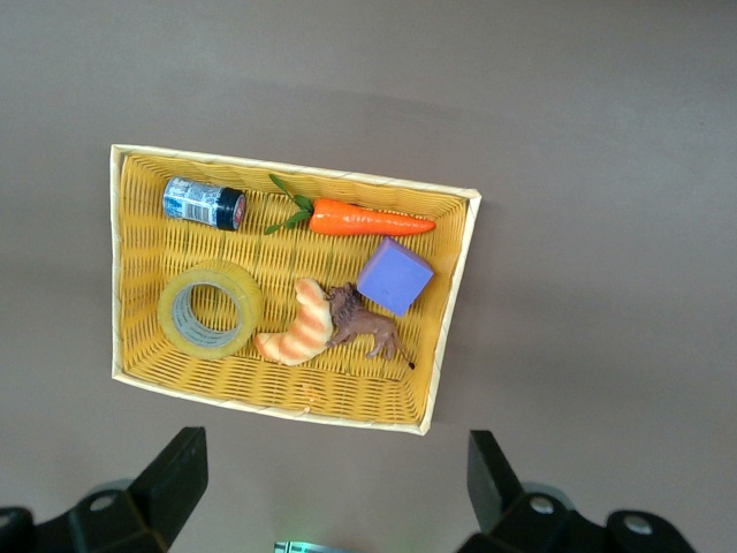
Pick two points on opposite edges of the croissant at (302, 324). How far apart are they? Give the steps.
Physical size ≈ 10.4 cm
Edges: (276, 361), (324, 296)
Size in the image = √((324 - 276)² + (361 - 296)²) = 81 px
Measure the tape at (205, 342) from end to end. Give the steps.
Physical size ≈ 12.0 cm
Edges: (171, 340), (253, 278)
Size in the image = √((253 - 171)² + (340 - 278)²) = 103 px
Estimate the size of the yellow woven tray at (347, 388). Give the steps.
Physical size ≈ 38.3 cm
Edges: (113, 268), (452, 313)
Size in the image = √((452 - 113)² + (313 - 268)²) = 342 px
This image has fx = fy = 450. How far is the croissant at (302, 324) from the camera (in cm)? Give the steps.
Distance from the camera = focal length × physical size / size in the image = 450 × 10.4 / 81 = 57.8 cm
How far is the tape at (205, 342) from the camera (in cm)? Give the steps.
Distance from the camera = focal length × physical size / size in the image = 450 × 12.0 / 103 = 52.4 cm
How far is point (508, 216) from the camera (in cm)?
52.7
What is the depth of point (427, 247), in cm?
53.6
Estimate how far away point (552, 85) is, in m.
0.492
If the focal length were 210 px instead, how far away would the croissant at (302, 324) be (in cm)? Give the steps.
Distance from the camera = focal length × physical size / size in the image = 210 × 10.4 / 81 = 27.0 cm
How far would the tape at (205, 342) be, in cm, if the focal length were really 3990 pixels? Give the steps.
Distance from the camera = focal length × physical size / size in the image = 3990 × 12.0 / 103 = 464.9 cm
